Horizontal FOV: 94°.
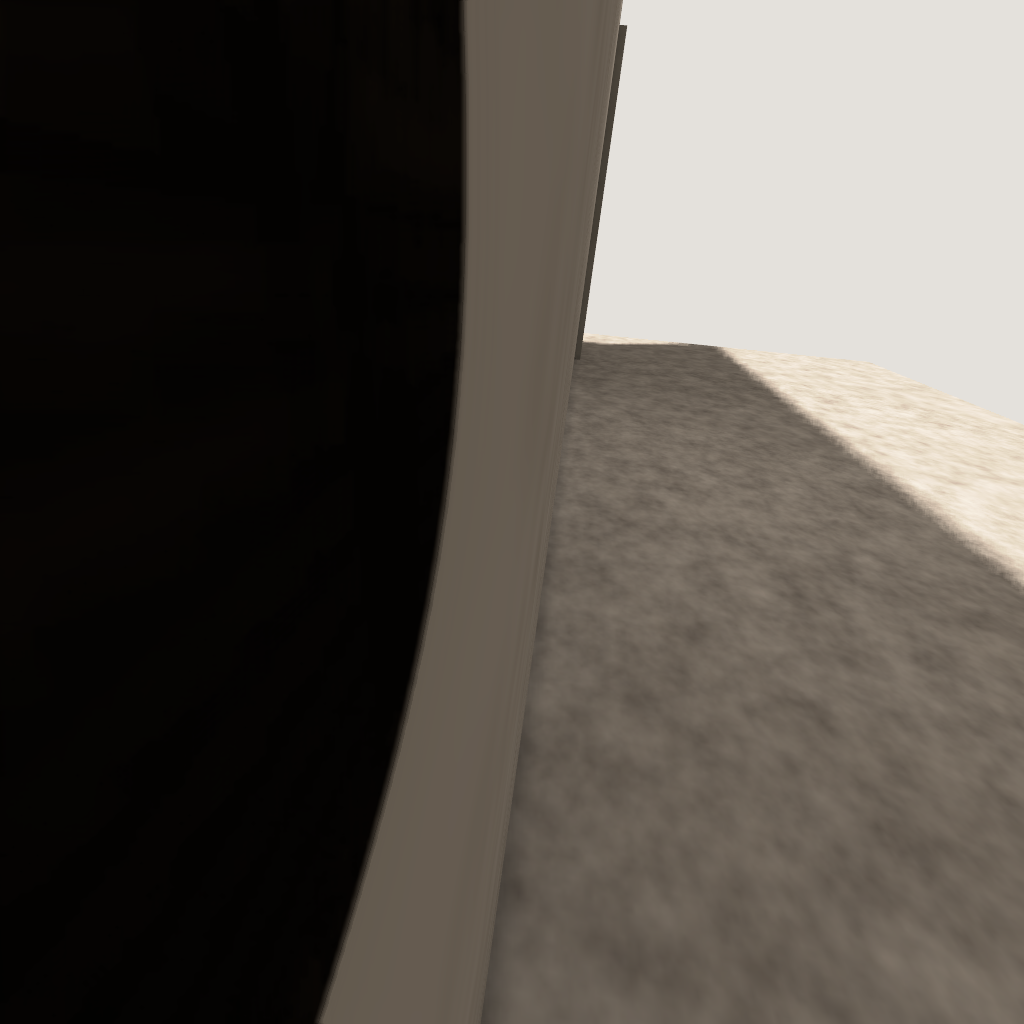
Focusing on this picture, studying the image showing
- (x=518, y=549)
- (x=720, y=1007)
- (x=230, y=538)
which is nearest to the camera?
(x=518, y=549)

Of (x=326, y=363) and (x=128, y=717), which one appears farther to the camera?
(x=326, y=363)

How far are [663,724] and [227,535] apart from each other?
3.302 feet

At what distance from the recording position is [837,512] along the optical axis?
187.9 centimetres

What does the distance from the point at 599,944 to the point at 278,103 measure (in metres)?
0.910

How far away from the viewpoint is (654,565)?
1.464m

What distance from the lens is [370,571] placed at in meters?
0.285

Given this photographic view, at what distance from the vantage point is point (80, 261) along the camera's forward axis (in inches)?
3.88

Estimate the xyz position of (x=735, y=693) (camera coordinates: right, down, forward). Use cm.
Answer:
(49.9, 40.5, 105.4)

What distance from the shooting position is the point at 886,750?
3.137 feet

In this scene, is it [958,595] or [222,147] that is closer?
[222,147]

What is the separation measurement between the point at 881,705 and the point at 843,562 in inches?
24.86

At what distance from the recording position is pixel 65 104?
9.2 centimetres

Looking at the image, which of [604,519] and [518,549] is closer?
[518,549]

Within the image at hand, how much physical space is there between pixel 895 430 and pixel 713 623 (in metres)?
2.621

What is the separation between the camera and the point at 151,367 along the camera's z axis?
118mm

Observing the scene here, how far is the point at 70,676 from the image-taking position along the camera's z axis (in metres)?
0.108

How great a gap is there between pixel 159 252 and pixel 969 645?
1774mm

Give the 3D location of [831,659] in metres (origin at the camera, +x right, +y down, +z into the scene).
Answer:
(0.790, 0.365, 1.168)

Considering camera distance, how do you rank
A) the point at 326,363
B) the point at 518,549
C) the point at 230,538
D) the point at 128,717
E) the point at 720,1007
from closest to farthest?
the point at 518,549 < the point at 128,717 < the point at 230,538 < the point at 326,363 < the point at 720,1007

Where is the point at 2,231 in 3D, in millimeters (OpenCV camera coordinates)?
(-91, -50, 85)

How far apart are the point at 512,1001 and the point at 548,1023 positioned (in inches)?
1.91

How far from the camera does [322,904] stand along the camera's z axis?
11.06 inches
